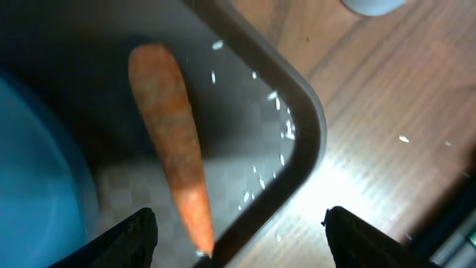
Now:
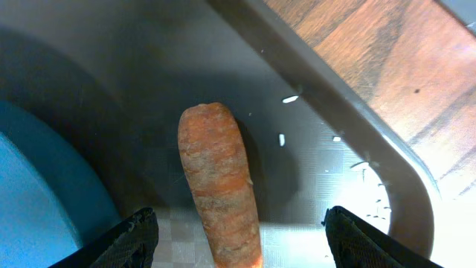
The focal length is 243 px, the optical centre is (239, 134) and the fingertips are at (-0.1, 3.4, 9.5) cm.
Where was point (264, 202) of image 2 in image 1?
[204, 137]
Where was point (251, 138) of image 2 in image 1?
[189, 78]
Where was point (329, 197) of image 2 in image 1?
[252, 125]
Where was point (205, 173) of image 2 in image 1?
[153, 95]
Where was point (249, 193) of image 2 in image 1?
[189, 114]
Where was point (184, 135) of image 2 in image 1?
[133, 68]
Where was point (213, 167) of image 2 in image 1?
[159, 91]
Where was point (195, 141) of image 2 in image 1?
[143, 70]
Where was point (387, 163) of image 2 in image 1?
[291, 93]
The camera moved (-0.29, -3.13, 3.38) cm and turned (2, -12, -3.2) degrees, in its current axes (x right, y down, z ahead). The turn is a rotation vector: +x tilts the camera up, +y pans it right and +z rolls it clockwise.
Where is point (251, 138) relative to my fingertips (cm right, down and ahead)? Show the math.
Match in image 1: (189, 78)
Lens distortion: small
Corrected for the turn = (189, 78) rotated by (-2, 12, 3.2) degrees = (244, 87)
Parallax in y = 87 − 138 = -51 px
Pixels from centre = 87 − 134 = -47 px
Depth = (focal length × move down − pixels from centre × move ahead) / parallax = (243 × (-3.13) − (-47) × 3.38) / (-51) = (-760.59 − (-158.86)) / (-51) = -601.73 / (-51) = 11.8 cm
Right of the camera = (x − centre x) × depth / focal length = (251 − 239) × 11.8 / 243 = 0.6 cm
Down from the camera = (y − centre y) × depth / focal length = (138 − 134) × 11.8 / 243 = 0.2 cm
Offset = (right, down, depth) − fingertips = (0.6, 0.2, 11.8) − (-0.1, 3.4, 9.5) = (0.7, -3.2, 2.3) cm
If I closed now, would that point be between the fingertips? no
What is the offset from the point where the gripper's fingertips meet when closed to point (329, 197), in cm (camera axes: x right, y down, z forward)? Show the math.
Match in image 1: (252, 125)
Lens distortion: small
Corrected for the turn = (252, 125) rotated by (-2, 12, 3.2) degrees = (305, 136)
Parallax in y = 136 − 197 = -61 px
Pixels from centre = 136 − 134 = 2 px
Depth = (focal length × move down − pixels from centre × move ahead) / parallax = (243 × (-3.13) − 2 × 3.38) / (-61) = (-760.59 − 6.76) / (-61) = -767.35 / (-61) = 12.6 cm
Right of the camera = (x − centre x) × depth / focal length = (329 − 239) × 12.6 / 243 = 4.7 cm
Down from the camera = (y − centre y) × depth / focal length = (197 − 134) × 12.6 / 243 = 3.3 cm
Offset = (right, down, depth) − fingertips = (4.7, 3.3, 12.6) − (-0.1, 3.4, 9.5) = (4.8, -0.1, 3.1) cm
If I closed now, would that point be between the fingertips? no
